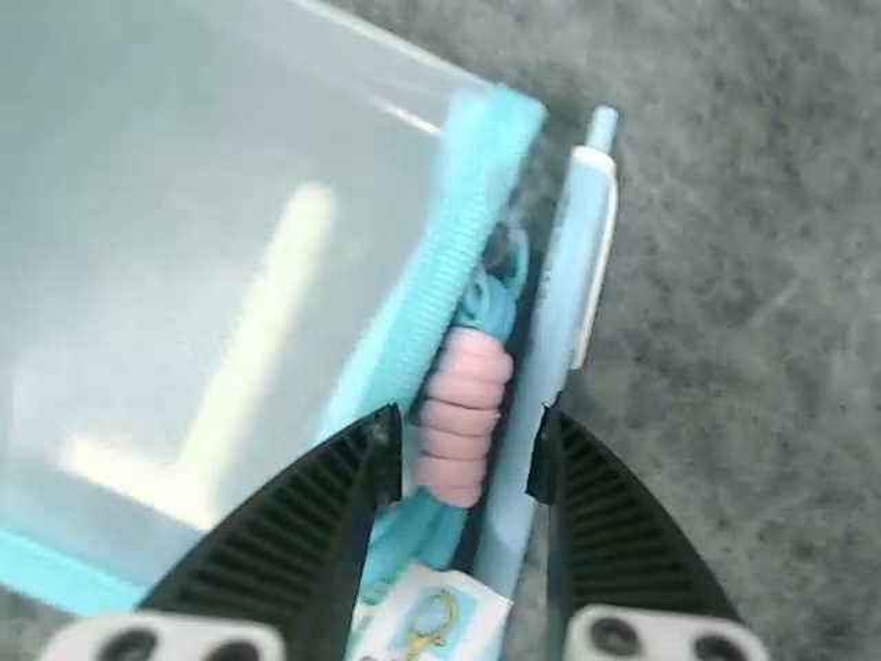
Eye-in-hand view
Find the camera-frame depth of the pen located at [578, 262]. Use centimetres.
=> ~14.1 centimetres
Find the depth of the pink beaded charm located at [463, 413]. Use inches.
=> ~5.3 inches
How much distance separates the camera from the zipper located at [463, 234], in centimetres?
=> ~13.0 centimetres
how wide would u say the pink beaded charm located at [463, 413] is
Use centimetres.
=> ~1.7 centimetres
